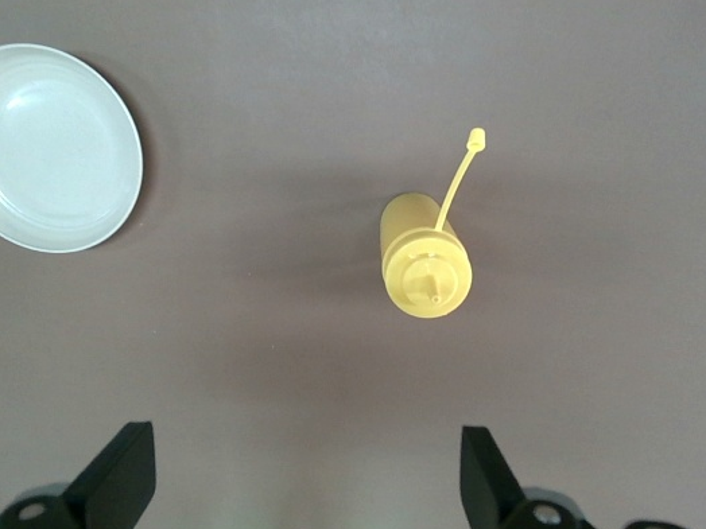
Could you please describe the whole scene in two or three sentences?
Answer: A yellow squeeze bottle with a thin, flexible strap ending in a small cap stands on a plain grey surface, seen from above. Part of a round white plate is visible at the left edge. Two dark gripper fingers reach in from the bottom of the view.
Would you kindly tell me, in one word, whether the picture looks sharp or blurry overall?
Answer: Sharp
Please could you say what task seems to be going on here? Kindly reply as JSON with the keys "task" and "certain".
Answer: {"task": "possibly getting ready to pick up the yellow squeeze bottle", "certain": false}
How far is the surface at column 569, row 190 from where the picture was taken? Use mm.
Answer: 511 mm.
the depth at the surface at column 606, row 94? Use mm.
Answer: 481 mm.
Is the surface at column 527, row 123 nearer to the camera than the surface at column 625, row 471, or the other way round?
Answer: The surface at column 527, row 123.
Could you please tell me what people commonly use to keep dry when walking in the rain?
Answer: An umbrella or raincoat
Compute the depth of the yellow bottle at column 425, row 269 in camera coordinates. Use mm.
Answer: 361 mm.
